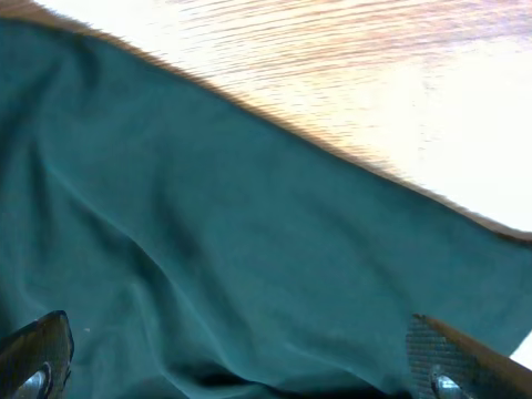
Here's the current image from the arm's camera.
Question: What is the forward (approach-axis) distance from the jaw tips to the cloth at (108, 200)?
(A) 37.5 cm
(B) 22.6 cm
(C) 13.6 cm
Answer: C

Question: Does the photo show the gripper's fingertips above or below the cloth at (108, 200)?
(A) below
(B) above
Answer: A

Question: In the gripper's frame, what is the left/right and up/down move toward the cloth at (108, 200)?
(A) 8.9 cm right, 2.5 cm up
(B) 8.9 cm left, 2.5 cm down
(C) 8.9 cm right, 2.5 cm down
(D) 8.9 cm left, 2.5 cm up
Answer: B

